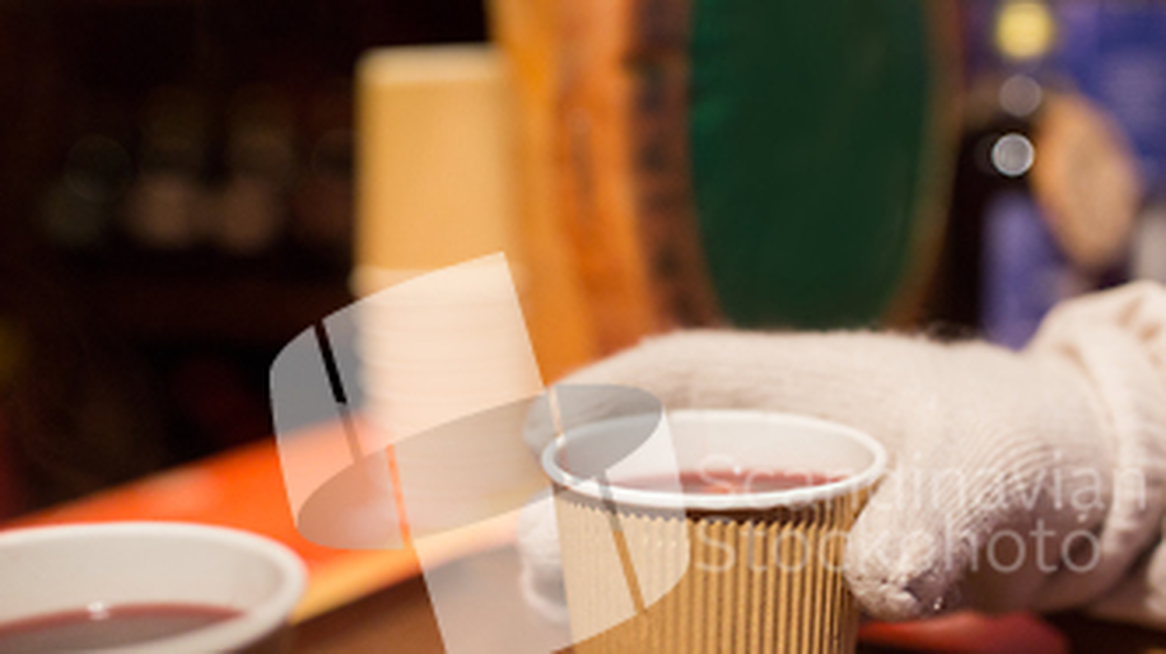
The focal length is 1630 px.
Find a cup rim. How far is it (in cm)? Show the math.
Location: (723, 498)
Edge pixels: (544, 470), (887, 463)
Apparent span = √((887 - 544)² + (470 - 463)²) = 343 px
True span ≈ 7.5 cm
Distance = focal length · true span / apparent span = 1630 · 7.5 / 343 = 35.6 cm
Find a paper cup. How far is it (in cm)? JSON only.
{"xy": [716, 634], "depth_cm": 37.1}
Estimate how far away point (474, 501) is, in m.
0.410
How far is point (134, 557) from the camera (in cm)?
32.9
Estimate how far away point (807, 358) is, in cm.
45.7
